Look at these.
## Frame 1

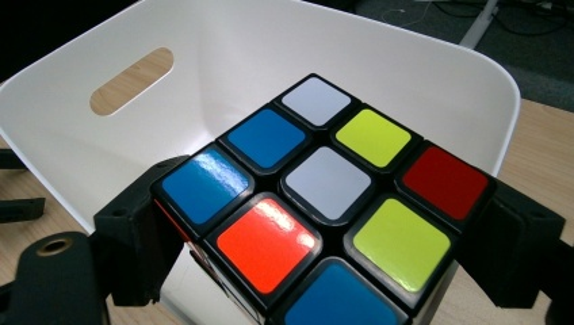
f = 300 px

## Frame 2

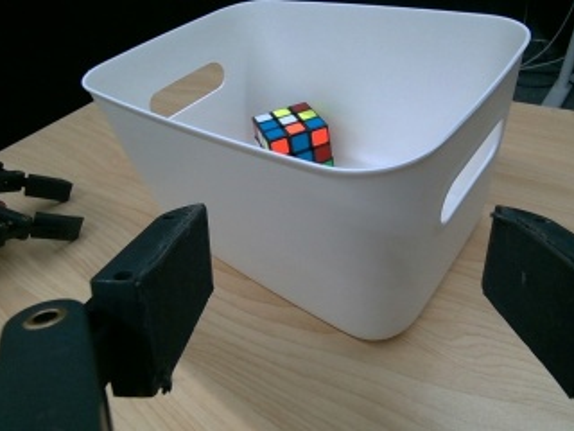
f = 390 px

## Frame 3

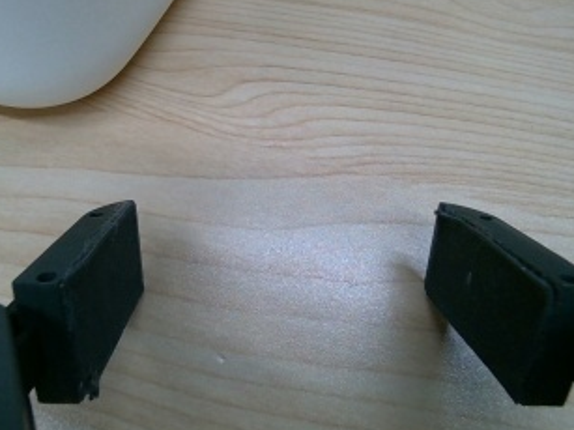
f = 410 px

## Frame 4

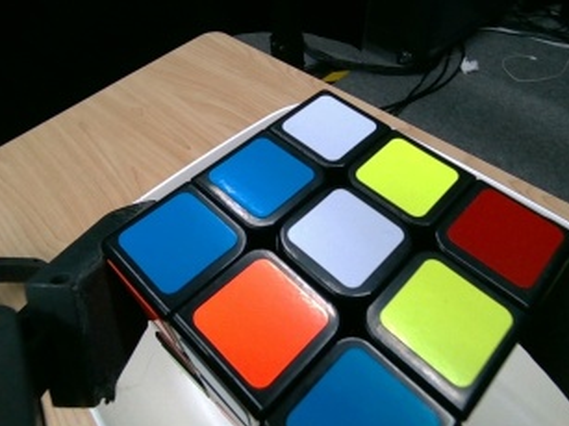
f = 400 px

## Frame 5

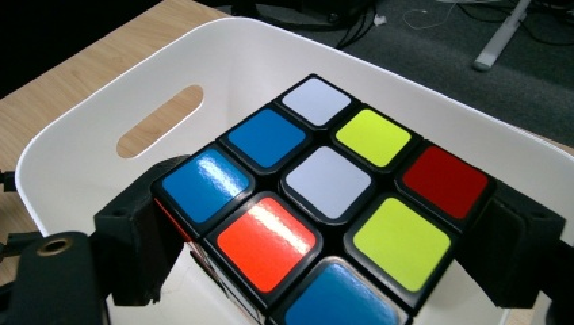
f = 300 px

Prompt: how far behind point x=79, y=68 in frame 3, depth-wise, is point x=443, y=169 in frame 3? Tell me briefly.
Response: Close to 2.3 centimetres.

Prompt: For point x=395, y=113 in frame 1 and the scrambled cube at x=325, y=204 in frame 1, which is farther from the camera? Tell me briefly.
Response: Point x=395, y=113 in frame 1 sits farther back.

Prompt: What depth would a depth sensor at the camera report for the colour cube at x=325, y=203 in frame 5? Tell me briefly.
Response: 7.0 centimetres.

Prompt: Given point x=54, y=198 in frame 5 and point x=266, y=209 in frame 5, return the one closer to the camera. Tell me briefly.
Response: That would be point x=266, y=209 in frame 5.

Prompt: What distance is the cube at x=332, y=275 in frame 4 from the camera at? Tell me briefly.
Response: 6.8 centimetres from the camera.

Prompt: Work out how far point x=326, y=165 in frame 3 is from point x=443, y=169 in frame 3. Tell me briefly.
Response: Roughly 3.5 centimetres.

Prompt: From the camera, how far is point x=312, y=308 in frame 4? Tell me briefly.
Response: Its depth is about 6.5 centimetres.

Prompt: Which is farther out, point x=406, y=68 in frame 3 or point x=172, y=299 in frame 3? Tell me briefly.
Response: It would be point x=406, y=68 in frame 3.

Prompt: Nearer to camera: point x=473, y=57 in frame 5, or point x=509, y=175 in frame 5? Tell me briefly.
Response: Point x=509, y=175 in frame 5, it seems.

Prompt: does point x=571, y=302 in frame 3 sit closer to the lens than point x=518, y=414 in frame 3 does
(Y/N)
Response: Y

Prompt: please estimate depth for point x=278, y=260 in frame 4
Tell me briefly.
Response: I'd estimate 7.0 centimetres.

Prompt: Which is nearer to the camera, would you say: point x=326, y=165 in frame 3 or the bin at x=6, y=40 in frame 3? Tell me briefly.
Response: That's the bin at x=6, y=40 in frame 3.

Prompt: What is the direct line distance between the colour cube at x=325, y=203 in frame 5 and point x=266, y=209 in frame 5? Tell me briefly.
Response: 1.4 centimetres or so.

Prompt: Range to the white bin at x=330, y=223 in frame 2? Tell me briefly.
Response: It's 17.6 centimetres away.

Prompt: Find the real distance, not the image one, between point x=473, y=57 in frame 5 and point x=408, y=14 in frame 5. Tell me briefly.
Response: Roughly 43.5 centimetres in a straight line.

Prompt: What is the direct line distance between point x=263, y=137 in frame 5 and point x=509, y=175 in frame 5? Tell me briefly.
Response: ~15.6 centimetres

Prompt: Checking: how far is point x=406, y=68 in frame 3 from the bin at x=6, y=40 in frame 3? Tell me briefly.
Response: Best guess: 12.1 centimetres.

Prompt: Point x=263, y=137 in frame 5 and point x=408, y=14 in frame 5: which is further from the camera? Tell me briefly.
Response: The farther one is point x=408, y=14 in frame 5.

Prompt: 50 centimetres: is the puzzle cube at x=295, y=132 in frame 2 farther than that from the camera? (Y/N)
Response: N

